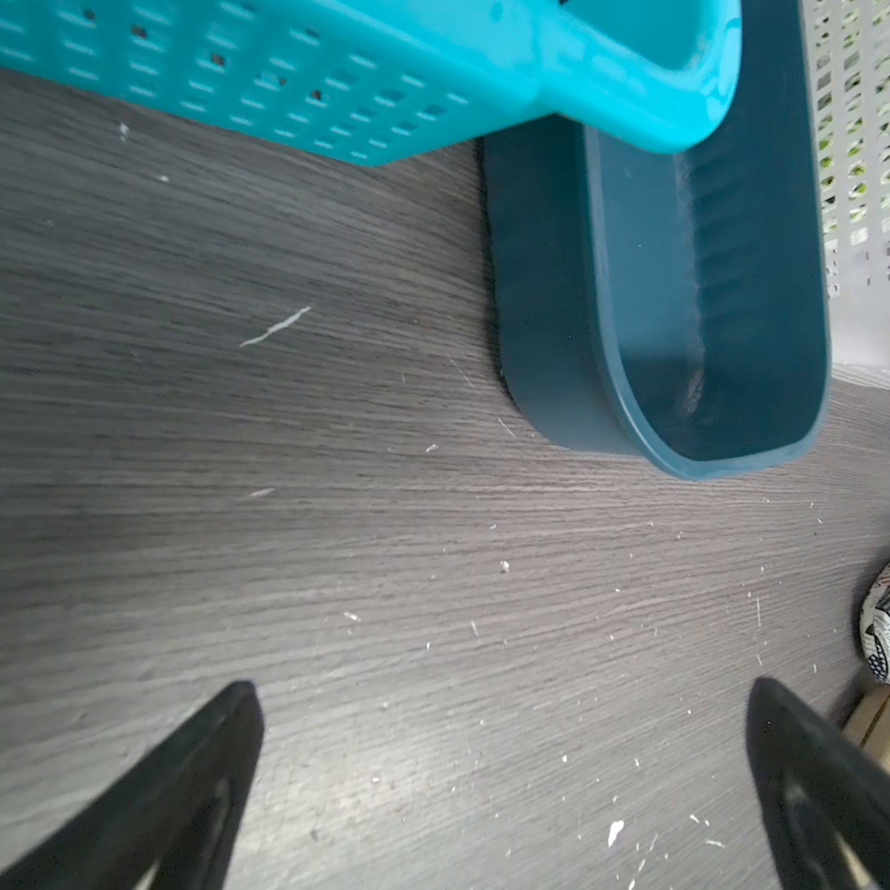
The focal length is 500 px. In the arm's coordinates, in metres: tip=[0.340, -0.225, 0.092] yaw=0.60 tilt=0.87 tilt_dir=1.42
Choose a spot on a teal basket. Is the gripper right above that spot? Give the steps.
Teal basket: pixel (364, 81)
Going straight down, the gripper lands at: (342, 628)
Error right in the picture ≈ -0.024 m (measured in the arm's xy plane; from this camera angle, the point appears right of the landing spot)
Error up in the picture ≈ 0.118 m
Picture right, in the arm's axes = (cos(yaw), sin(yaw)) = (cos(0.60), sin(0.60)) = (0.825, 0.565)
Picture up, in the arm's axes = (-sin(yaw), cos(yaw)) = (-0.565, 0.825)
Move = error right × picture right + error up × picture up = -0.024 × (0.825, 0.565) + 0.118 × (-0.565, 0.825) = (-0.086, 0.084) m
Target = tip + move = (0.340, -0.225) + (-0.086, 0.084) = (0.254, -0.141) m
Distance to move = √((-0.086)² + 0.084²) = 0.120 m
Lined up (within 0.02 m)? 0.120 ≥ 0.02, so no
